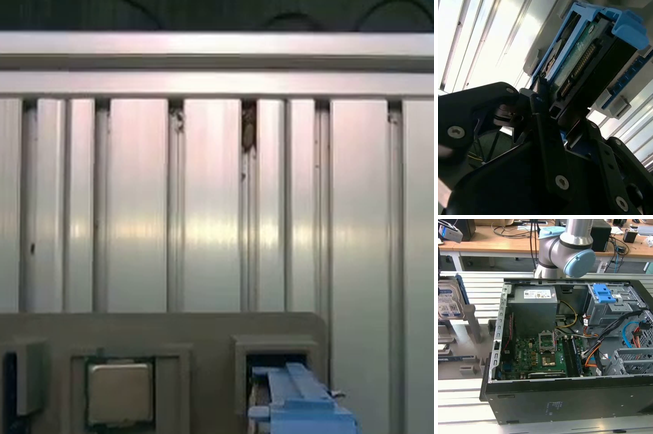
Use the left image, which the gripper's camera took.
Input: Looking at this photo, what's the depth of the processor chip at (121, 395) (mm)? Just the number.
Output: 307
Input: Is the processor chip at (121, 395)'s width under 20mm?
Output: No.
